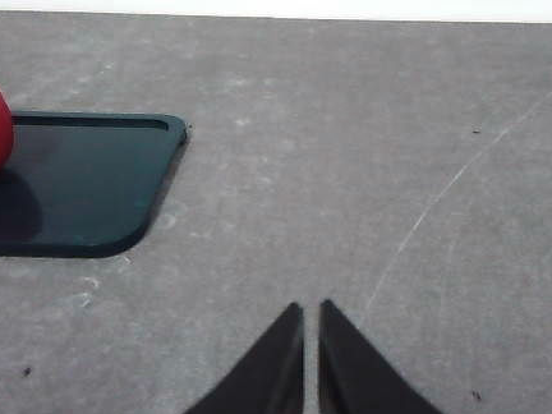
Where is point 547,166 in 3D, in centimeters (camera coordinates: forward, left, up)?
(40.0, -19.3, 2.9)

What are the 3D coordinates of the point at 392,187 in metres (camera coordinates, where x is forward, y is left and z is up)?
(0.379, -0.078, 0.013)

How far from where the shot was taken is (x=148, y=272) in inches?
12.37

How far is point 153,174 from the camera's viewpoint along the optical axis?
38.5 cm

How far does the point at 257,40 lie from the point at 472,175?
32.0 cm

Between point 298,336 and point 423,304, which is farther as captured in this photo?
point 423,304

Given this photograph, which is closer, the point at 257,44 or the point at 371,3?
the point at 257,44

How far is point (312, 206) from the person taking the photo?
14.26 inches

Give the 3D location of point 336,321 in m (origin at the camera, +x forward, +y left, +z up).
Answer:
(0.111, -0.012, -0.022)

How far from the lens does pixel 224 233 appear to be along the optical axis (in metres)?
0.341

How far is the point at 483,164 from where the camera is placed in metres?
0.404

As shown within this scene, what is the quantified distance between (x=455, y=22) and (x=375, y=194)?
0.400 metres

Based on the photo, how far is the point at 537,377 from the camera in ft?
0.828

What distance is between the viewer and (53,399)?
250mm

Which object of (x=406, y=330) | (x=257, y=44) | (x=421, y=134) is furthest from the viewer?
(x=257, y=44)

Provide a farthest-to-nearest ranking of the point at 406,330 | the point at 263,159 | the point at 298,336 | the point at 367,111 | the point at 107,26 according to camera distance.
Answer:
1. the point at 107,26
2. the point at 367,111
3. the point at 263,159
4. the point at 406,330
5. the point at 298,336

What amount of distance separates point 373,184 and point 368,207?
0.028 metres

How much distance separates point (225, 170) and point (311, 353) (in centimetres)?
16.9

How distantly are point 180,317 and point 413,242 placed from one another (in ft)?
0.452

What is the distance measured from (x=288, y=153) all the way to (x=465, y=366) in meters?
0.209

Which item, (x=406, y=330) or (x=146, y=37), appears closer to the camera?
(x=406, y=330)

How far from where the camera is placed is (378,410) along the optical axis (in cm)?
8.0

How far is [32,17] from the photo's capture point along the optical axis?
68.0 centimetres
